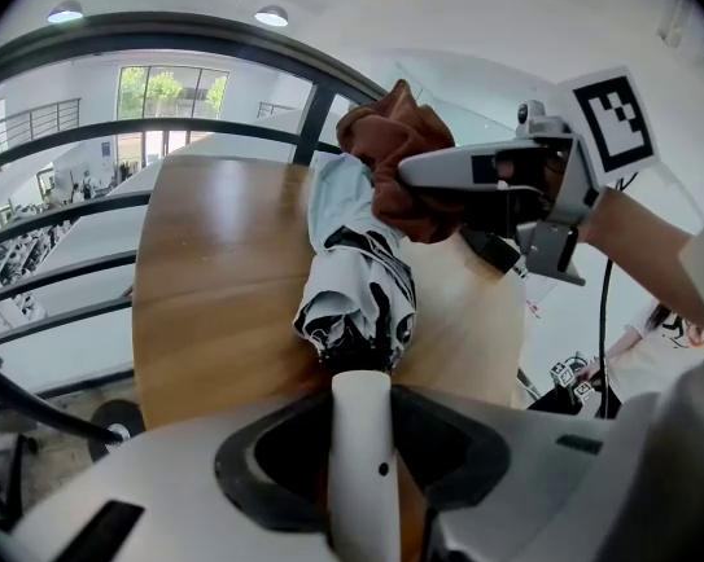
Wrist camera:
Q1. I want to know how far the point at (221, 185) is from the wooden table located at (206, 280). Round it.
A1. approximately 19 centimeters

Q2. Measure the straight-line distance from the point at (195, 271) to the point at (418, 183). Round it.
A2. approximately 19 centimeters

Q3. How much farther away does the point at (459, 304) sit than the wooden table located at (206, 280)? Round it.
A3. approximately 13 centimeters

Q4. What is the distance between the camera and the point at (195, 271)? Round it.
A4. approximately 13 centimeters

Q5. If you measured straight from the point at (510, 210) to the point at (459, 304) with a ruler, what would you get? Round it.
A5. approximately 15 centimeters

